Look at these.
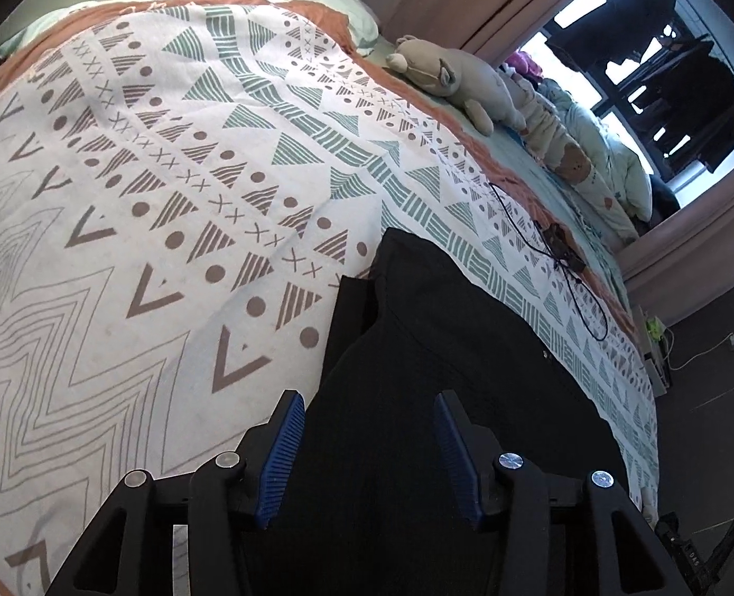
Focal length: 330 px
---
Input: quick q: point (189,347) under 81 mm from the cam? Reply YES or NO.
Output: NO
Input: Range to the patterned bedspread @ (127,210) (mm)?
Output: Around 202 mm.
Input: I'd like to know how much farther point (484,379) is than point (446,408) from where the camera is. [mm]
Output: Approximately 211 mm.
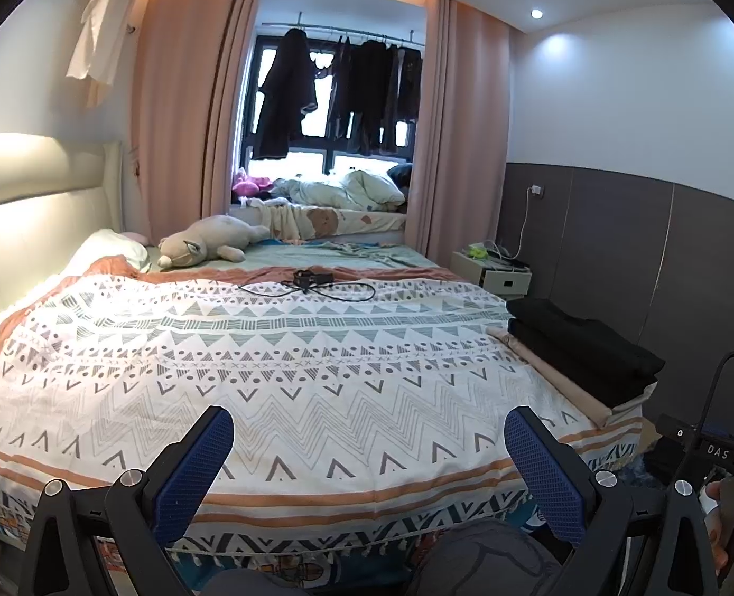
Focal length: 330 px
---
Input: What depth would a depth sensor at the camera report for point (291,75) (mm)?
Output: Maybe 1801 mm.
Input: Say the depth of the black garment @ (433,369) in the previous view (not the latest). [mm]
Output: I'd say 274 mm.
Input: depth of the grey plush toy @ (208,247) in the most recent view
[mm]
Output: About 1377 mm.
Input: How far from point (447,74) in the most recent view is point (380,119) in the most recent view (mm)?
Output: Around 605 mm, point to point.
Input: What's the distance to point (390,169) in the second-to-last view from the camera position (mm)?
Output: Roughly 440 mm from the viewpoint.
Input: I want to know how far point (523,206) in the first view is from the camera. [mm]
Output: About 715 mm from the camera.
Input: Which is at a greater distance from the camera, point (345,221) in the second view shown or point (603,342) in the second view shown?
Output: Point (345,221) in the second view shown, I'd say.
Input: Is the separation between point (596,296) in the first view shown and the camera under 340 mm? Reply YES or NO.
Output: NO
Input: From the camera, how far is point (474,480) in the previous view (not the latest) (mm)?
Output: I'd say 69 mm.
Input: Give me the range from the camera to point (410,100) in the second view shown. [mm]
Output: Looks like 2086 mm.
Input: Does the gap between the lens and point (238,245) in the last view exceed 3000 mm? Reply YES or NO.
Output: NO
